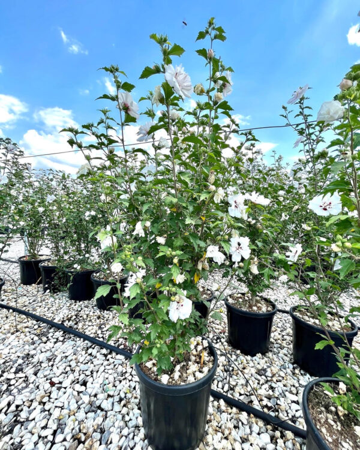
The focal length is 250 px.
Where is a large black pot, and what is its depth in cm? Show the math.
Location: (309, 342)
Edge pixels: (290, 314), (338, 366)
Size in pixels = √((338 - 290)² + (366 - 314)²) = 71 px
Real size ≈ 32.8 cm
Distance from the camera = focal length · real size / size in pixels = 250 · 32.8 / 71 = 115.5 cm
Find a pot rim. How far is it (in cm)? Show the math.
Location: (179, 387)
Edge pixels: (146, 385), (215, 372)
Size in pixels = √((215 - 146)² + (385 - 372)²) = 70 px
Real size ≈ 21.4 cm
Distance from the camera = focal length · real size / size in pixels = 250 · 21.4 / 70 = 76.4 cm
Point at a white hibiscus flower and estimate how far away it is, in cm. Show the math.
Location: (179, 80)
Edge pixels: (168, 65), (190, 96)
Size in pixels = √((190 - 168)² + (96 - 65)²) = 38 px
Real size ≈ 10.0 cm
Distance from the camera = focal length · real size / size in pixels = 250 · 10.0 / 38 = 65.8 cm
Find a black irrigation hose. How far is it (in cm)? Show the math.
Location: (260, 414)
Edge pixels: (211, 391), (305, 434)
Size in pixels = √((305 - 211)² + (434 - 391)²) = 103 px
Real size ≈ 38.2 cm
Distance from the camera = focal length · real size / size in pixels = 250 · 38.2 / 103 = 92.7 cm
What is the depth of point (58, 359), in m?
1.226
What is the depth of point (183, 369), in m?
0.910
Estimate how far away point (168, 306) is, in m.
0.731
